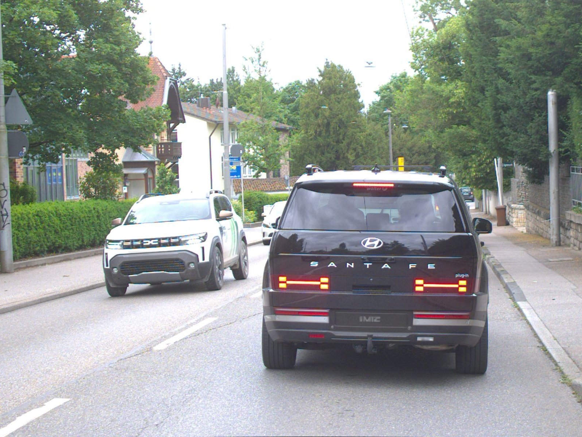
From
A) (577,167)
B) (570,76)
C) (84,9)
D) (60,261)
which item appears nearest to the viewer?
(570,76)

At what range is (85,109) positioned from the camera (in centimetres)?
3713

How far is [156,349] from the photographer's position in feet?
40.1

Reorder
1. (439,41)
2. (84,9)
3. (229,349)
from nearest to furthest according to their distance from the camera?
(229,349) < (84,9) < (439,41)

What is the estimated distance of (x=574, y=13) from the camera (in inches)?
804

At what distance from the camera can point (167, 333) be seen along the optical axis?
540 inches

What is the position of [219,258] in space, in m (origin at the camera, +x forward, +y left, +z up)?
(19.86, 1.14, -0.63)

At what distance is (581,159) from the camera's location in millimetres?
31434

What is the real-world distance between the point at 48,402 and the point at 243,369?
7.99 feet

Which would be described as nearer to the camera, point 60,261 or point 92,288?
point 92,288

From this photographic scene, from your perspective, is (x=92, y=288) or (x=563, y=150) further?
(x=563, y=150)

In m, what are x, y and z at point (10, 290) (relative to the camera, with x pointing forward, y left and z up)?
(21.64, 4.86, -1.23)

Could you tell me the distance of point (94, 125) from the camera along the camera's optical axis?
122 ft

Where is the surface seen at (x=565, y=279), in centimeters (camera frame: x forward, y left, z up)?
(2020, -446, -99)

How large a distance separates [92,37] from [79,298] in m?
17.3

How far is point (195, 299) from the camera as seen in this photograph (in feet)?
60.5

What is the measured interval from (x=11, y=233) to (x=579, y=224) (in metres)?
13.3

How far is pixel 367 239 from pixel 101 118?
30.3 meters

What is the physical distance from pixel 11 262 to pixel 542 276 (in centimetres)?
1243

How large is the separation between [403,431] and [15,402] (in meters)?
2.89

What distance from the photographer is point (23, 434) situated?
312 inches

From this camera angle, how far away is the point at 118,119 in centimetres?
4077

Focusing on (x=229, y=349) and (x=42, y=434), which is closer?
(x=42, y=434)
